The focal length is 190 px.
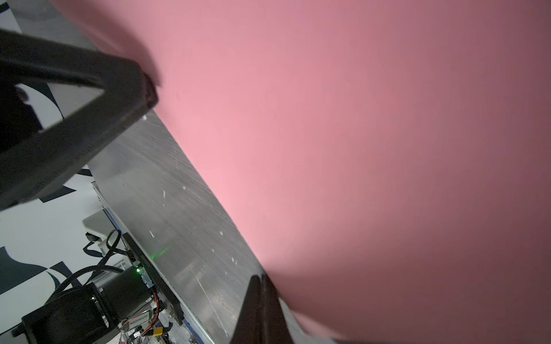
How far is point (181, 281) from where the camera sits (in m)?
0.23

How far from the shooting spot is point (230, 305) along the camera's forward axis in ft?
0.48

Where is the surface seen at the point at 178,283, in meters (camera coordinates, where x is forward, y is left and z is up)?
(0.249, 0.111, -0.133)

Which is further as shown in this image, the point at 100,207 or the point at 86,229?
the point at 100,207

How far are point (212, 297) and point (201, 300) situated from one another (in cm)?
4.6

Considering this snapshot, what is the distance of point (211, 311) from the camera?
0.19 meters

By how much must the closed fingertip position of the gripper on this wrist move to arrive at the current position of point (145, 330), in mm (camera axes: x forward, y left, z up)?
(223, 195, -191)

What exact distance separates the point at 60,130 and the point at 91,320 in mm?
345

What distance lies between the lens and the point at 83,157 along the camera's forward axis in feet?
0.26

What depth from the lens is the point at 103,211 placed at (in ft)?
1.64

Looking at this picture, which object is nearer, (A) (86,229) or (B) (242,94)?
(B) (242,94)

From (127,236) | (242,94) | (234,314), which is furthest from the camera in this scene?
(127,236)

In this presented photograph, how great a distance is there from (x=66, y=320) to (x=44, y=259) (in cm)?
34.5

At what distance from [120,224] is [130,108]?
45.8 cm

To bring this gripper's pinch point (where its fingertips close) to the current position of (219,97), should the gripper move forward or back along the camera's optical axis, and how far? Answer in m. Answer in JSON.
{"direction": "back", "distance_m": 0.042}

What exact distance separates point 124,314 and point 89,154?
353 millimetres

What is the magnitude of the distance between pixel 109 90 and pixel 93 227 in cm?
54.5

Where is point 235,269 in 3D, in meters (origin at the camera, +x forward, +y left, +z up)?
(0.116, 0.017, -0.054)

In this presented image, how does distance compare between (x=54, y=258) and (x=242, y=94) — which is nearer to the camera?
(x=242, y=94)

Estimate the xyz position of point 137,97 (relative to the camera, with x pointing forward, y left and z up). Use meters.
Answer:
(0.073, 0.048, 0.027)

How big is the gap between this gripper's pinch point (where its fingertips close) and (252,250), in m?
0.02

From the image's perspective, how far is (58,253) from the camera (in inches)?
19.40

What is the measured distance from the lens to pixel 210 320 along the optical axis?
211 mm

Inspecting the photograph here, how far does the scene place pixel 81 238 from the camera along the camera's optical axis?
520 mm

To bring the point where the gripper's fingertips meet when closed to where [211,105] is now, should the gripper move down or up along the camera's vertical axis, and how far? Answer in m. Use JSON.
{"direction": "up", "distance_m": 0.069}

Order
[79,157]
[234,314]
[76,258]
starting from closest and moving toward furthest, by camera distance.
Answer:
[79,157] → [234,314] → [76,258]

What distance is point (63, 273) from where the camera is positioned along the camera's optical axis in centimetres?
51.2
